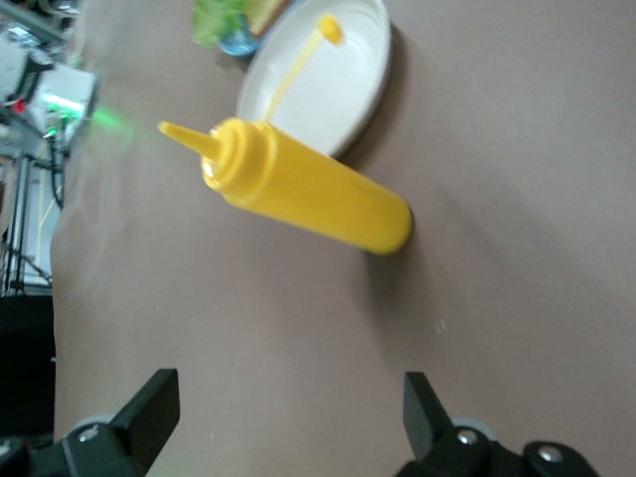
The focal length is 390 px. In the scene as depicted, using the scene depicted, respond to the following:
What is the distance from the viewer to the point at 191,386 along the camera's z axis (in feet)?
1.410

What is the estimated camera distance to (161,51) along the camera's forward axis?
725 mm

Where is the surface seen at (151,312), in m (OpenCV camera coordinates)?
(-0.234, 0.100, 0.531)

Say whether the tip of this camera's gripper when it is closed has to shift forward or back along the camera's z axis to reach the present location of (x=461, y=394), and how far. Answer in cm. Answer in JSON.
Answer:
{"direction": "forward", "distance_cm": 7.0}

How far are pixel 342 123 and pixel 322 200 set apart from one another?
153 mm

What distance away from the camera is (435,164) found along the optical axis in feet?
0.922

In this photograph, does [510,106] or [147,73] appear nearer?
[510,106]

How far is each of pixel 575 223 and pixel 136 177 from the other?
66.1 centimetres

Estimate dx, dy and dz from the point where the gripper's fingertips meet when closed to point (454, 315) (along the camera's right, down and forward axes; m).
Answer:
(0.097, -0.011, 0.084)

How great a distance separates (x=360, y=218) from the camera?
0.243 m

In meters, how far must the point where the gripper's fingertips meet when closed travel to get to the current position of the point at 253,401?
0.220

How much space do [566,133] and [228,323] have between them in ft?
1.118

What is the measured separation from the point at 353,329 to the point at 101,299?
544 mm

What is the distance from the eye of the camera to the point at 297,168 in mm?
200

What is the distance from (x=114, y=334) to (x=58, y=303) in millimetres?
336

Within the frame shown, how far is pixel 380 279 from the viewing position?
292 millimetres

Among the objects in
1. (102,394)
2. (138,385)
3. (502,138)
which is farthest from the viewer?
(102,394)

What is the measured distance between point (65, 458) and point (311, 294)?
0.246m

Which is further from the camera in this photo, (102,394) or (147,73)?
(147,73)

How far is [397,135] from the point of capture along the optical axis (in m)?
0.309

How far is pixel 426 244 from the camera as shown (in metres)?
0.272

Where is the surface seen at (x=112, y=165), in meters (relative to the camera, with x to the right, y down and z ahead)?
(-0.420, -0.151, 0.773)

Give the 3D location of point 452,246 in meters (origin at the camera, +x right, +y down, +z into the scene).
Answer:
(0.089, 0.005, 0.259)

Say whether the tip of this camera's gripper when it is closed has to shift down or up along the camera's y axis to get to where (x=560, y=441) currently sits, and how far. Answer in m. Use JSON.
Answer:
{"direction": "down", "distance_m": 0.044}

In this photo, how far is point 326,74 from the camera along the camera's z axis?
14.83 inches

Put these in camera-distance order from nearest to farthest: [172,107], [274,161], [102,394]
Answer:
[274,161] < [102,394] < [172,107]

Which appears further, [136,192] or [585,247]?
[136,192]
